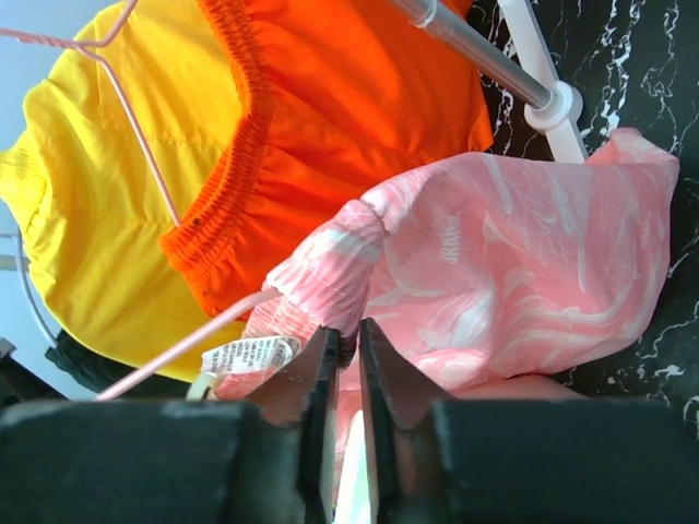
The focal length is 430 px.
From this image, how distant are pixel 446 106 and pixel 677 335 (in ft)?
1.152

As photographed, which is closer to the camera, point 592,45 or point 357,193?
point 357,193

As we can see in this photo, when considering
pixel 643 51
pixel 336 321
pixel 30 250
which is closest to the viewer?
pixel 336 321

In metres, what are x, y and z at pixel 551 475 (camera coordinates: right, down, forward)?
(0.014, 0.015, 0.031)

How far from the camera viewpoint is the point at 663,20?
439 millimetres

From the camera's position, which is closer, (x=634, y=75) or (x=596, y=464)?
(x=596, y=464)

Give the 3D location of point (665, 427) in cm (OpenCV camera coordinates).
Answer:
(2.4, 1.3, 3.3)

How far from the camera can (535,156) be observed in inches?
20.71

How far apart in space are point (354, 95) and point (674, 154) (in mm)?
323

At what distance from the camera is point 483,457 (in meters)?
0.032

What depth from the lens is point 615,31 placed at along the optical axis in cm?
47.1

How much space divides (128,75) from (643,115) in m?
0.525

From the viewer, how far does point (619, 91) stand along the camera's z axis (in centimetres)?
46.3

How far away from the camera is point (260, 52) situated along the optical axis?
1.151ft

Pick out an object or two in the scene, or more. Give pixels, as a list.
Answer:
- shorts (492, 263)

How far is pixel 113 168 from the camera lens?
41.9 cm

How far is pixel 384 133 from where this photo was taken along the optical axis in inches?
17.42

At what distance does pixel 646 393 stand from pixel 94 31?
24.85 inches
